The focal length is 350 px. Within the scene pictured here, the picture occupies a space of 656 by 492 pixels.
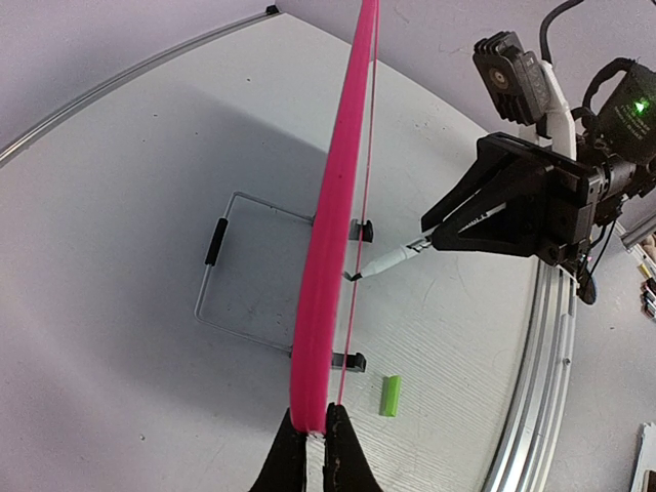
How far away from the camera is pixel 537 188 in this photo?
0.181m

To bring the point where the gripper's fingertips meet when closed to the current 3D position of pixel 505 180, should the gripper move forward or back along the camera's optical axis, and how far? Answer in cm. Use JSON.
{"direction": "forward", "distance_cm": 9.5}

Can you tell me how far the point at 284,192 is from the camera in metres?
0.423

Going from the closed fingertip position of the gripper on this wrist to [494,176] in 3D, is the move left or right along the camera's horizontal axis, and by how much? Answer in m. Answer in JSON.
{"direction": "right", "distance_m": 0.108}

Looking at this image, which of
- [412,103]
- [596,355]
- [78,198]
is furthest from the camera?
[412,103]

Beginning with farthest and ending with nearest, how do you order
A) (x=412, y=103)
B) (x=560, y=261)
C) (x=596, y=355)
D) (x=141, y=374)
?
(x=412, y=103) > (x=596, y=355) > (x=141, y=374) > (x=560, y=261)

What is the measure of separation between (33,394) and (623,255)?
1.055 metres

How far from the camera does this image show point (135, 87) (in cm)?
45.0

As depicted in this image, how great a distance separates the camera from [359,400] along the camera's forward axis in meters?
0.317

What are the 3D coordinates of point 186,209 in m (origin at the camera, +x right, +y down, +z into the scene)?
(-0.150, -0.034, 0.372)

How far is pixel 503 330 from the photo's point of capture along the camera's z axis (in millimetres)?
408

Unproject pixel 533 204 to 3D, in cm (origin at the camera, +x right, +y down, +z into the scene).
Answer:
(13.6, -2.2, 19.3)

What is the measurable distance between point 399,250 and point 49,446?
0.338 m

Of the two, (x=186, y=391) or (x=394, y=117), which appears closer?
(x=186, y=391)

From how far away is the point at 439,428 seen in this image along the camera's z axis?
320 mm

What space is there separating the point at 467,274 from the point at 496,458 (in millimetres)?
242

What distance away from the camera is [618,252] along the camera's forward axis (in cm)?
60.0

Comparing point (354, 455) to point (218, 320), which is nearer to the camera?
point (354, 455)

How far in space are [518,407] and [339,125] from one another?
432 millimetres

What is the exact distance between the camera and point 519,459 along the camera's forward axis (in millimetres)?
308

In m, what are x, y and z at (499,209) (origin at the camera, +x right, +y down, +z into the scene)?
(0.120, -0.020, 0.211)

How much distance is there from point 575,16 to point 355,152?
703mm

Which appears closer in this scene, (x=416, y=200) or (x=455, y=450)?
(x=455, y=450)

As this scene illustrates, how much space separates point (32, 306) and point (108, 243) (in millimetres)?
109

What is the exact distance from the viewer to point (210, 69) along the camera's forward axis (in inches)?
20.34

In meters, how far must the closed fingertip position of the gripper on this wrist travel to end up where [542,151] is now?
0.213

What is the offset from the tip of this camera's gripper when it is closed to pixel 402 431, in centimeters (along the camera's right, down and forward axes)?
(8.3, 14.1, 21.6)
